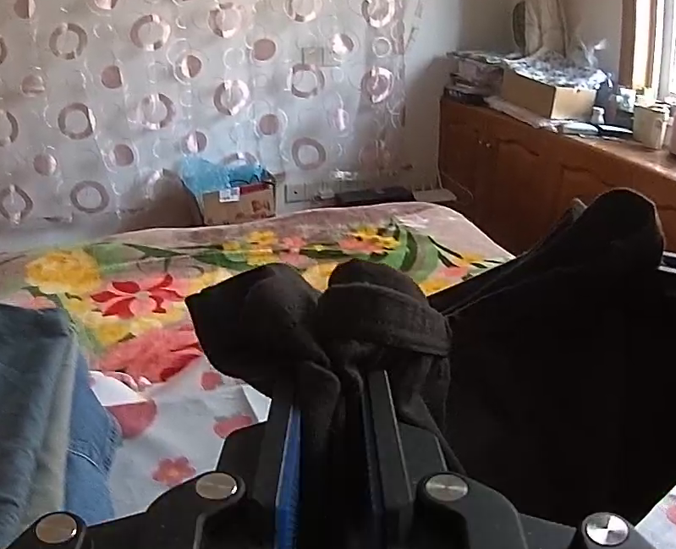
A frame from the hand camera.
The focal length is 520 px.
[INFO] the spot at pixel (258,46) observed depth (m): 2.012
[INFO] farther from camera (the spot at pixel (296,371) vs the spot at pixel (660,160)): spot at pixel (660,160)
[INFO] straight-line distance the spot at pixel (199,441) to the spot at pixel (511,153) (m): 1.929
